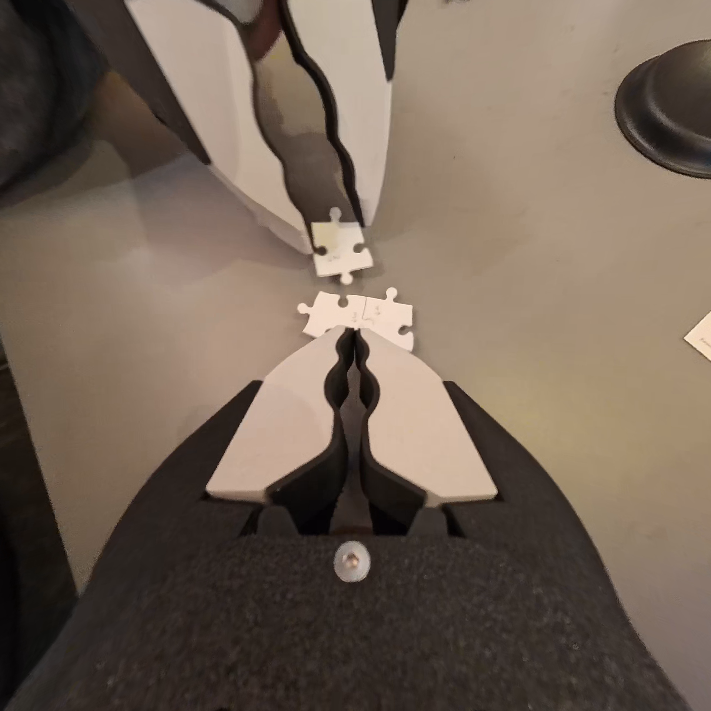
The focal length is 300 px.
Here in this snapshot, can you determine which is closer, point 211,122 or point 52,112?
point 211,122

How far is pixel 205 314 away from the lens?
165 millimetres

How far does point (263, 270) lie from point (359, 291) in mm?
56

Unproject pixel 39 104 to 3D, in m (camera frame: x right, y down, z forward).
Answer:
(-0.177, -0.141, 0.167)

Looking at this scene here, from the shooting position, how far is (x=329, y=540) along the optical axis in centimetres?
5.2

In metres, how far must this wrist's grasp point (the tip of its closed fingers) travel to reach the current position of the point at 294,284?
0.049

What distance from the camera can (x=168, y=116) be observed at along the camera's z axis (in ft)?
0.327

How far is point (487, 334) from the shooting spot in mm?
152

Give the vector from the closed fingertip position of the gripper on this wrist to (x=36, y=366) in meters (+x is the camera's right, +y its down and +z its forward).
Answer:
(-0.174, 0.017, 0.021)

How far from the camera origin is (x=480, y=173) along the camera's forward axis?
0.174 metres

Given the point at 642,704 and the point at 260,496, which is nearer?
the point at 642,704

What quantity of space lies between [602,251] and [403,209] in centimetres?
10.8

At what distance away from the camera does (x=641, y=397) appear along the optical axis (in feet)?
0.456

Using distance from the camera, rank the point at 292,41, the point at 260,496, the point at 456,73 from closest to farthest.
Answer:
1. the point at 260,496
2. the point at 292,41
3. the point at 456,73

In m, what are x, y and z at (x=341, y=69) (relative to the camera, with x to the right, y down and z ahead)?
(-0.005, -0.101, 0.105)

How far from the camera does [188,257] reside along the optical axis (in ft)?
0.570

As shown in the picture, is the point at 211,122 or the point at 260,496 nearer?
the point at 260,496

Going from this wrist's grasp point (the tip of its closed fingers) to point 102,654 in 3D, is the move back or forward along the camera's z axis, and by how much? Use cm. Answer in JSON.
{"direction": "back", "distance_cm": 10.3}

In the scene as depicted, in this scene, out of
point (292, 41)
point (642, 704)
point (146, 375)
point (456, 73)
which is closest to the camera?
point (642, 704)

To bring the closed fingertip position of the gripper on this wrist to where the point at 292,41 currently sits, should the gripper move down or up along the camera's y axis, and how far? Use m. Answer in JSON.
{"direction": "up", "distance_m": 0.096}

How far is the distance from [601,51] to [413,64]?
117 millimetres

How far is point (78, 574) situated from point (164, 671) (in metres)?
0.155

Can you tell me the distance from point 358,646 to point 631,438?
6.17 inches

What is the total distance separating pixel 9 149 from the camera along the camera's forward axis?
6.66 inches

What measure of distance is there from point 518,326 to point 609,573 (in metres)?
0.111

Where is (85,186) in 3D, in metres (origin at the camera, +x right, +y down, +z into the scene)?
(-0.173, -0.108, 0.191)

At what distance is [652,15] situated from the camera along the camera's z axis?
191mm
